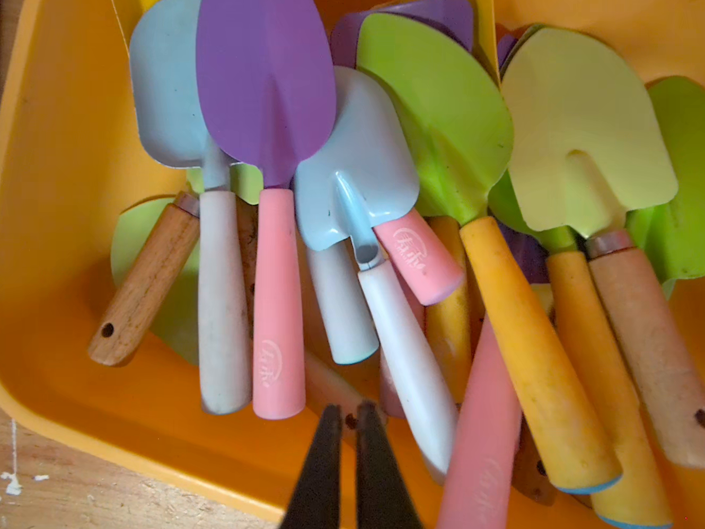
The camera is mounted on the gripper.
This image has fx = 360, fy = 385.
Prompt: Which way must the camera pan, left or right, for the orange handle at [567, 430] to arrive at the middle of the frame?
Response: right

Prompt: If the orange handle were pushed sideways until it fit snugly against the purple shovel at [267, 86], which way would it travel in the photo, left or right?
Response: left

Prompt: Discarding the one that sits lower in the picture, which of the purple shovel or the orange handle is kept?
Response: the purple shovel

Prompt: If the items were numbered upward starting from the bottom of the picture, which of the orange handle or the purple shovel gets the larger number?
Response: the purple shovel

